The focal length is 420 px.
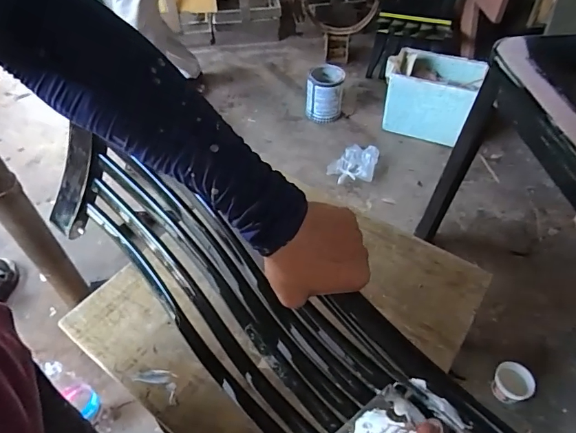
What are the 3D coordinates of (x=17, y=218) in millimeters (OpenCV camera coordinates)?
(-603, 5, 946)

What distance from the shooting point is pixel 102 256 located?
145.8 cm

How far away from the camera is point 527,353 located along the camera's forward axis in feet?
3.89

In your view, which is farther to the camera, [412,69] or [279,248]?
[412,69]

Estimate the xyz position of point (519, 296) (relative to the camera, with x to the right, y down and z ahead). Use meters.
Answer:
(0.745, 0.258, 1.336)

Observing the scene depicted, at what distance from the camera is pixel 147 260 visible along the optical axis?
0.66 metres

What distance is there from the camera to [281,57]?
2231 mm

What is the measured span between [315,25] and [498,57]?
1.58m

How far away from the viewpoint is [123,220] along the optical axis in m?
0.68

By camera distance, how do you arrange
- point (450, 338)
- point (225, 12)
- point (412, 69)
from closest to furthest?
point (450, 338) → point (412, 69) → point (225, 12)

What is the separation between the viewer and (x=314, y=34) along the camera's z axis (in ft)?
7.53

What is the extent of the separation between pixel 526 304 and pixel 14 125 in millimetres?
2195

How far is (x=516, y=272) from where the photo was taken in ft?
4.53

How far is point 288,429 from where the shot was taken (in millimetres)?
555

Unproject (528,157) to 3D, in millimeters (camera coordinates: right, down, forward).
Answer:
(957, -235, 1648)

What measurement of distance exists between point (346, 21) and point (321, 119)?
34.57 inches

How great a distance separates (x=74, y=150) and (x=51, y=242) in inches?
17.76

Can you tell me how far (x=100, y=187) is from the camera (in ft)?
2.22

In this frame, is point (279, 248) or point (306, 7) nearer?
point (279, 248)

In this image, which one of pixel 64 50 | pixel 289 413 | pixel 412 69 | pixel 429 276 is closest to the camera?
pixel 64 50

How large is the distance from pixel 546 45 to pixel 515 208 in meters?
0.77

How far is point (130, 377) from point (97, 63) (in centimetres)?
55.5
